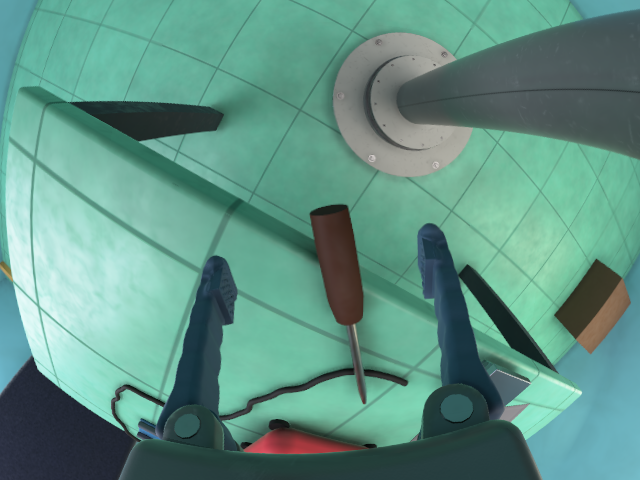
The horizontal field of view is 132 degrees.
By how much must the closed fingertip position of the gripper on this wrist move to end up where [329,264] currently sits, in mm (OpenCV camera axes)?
(7, 8, 75)

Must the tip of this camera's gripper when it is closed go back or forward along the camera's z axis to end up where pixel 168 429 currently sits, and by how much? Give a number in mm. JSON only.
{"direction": "back", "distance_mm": 115}

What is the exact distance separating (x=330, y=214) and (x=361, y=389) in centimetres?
24.0

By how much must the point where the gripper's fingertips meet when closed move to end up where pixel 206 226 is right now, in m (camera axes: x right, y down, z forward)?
(-0.114, -0.027, 0.082)

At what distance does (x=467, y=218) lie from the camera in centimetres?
107.0

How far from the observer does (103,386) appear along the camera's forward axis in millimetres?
403

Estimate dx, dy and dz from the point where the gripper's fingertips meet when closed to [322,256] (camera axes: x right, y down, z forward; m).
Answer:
(0.000, 0.001, 0.076)

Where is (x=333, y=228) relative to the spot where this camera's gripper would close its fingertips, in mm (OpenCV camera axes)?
(10, -24, 62)

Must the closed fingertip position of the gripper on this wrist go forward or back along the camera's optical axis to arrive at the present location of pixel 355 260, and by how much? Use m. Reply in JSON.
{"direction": "forward", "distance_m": 0.080}

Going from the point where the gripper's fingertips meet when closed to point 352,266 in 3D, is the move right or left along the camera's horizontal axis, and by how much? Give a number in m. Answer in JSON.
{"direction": "right", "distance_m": 0.028}

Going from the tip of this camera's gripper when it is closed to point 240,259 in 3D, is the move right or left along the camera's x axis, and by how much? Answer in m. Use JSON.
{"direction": "left", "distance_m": 0.082}

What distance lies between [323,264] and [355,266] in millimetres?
30

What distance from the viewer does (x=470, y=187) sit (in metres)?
1.02

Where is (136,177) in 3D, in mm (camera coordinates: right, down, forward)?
(-189, -64, 237)

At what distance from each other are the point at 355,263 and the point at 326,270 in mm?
28

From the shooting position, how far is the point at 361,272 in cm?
30.5

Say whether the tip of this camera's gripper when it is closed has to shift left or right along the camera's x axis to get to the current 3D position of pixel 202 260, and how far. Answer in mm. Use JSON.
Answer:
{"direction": "left", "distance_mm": 126}

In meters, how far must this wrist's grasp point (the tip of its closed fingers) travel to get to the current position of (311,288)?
0.12

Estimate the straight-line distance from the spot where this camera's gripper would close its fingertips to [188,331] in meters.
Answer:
0.09

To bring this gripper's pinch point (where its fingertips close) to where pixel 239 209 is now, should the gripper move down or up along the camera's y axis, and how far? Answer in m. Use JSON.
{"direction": "up", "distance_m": 0.044}
